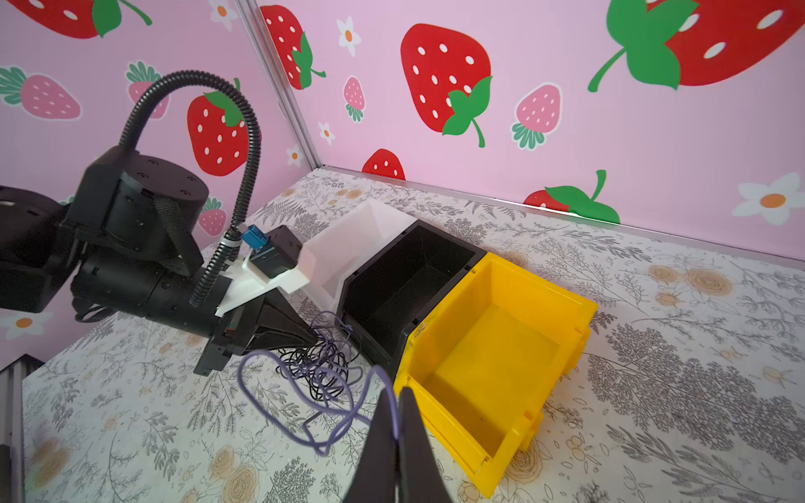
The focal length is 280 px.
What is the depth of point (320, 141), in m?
0.836
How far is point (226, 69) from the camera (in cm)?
66.9
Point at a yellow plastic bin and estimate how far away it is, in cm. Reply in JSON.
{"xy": [499, 339], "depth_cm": 34.3}
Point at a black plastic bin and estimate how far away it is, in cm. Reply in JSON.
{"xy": [406, 278], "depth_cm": 43.7}
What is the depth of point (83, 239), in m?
0.193
